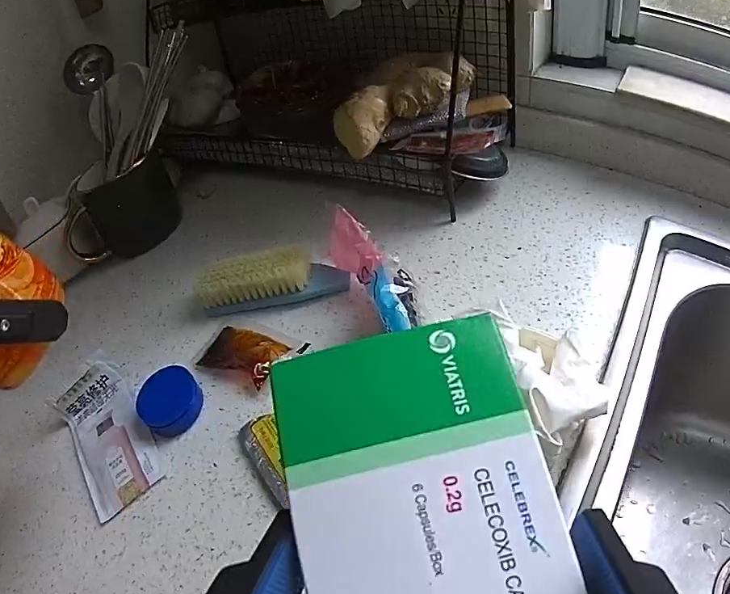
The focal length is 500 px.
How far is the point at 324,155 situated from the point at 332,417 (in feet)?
1.127

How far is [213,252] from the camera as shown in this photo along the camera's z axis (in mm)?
406

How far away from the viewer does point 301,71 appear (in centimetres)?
47.1

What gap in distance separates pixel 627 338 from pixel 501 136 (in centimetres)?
17.2

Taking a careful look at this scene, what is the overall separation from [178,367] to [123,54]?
1.252ft

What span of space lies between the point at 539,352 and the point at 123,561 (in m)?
0.262

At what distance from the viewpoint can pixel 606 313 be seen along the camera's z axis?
28.2cm

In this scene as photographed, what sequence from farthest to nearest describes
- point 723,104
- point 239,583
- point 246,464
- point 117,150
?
point 117,150
point 723,104
point 246,464
point 239,583

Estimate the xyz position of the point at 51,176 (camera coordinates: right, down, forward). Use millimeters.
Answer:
(-345, -146, 450)

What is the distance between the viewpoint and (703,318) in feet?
1.012

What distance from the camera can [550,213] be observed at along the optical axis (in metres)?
0.363

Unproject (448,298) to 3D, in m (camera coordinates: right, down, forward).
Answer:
(0.053, 0.001, 0.314)

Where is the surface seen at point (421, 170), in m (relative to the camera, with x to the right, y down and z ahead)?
(0.040, -0.096, 0.365)

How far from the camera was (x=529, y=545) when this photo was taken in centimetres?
8.1

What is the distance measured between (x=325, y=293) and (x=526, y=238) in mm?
149

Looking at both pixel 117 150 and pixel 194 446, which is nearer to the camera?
pixel 194 446

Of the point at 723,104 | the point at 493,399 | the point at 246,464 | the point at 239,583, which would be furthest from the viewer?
the point at 723,104

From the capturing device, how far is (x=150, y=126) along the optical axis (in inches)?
15.32

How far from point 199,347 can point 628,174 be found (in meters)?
0.385

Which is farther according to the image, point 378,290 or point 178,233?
point 178,233

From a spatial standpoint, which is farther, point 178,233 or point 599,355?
point 178,233

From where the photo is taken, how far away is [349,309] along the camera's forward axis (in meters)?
0.324

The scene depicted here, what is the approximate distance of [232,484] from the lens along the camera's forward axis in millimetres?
247
